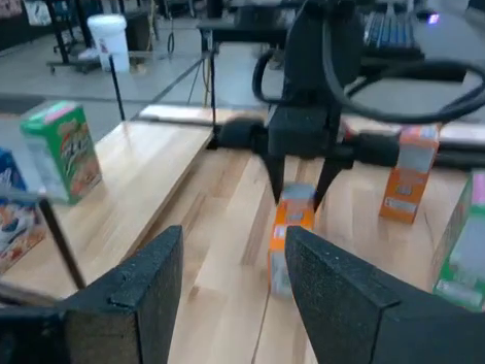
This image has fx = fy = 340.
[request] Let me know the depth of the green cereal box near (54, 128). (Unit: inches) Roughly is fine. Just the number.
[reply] 16
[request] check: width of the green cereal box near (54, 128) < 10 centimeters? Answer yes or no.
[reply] yes
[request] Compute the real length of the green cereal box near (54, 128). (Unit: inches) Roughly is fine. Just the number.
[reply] 5
